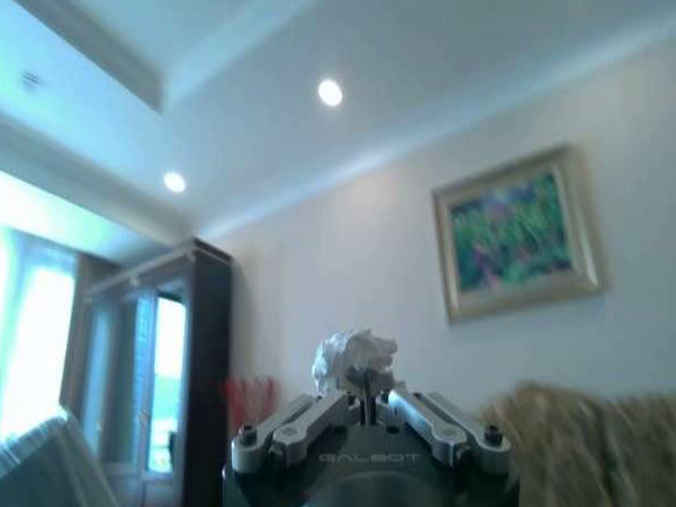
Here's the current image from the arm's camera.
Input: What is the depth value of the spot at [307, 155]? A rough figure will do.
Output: 288 centimetres.
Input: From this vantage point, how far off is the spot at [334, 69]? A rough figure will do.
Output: 224 centimetres.
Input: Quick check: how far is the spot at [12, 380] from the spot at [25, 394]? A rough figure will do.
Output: 13 centimetres.
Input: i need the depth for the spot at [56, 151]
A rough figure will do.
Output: 267 centimetres.
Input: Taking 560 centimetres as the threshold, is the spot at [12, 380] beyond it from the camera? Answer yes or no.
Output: No.
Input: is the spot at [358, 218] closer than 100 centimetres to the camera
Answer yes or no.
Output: No.
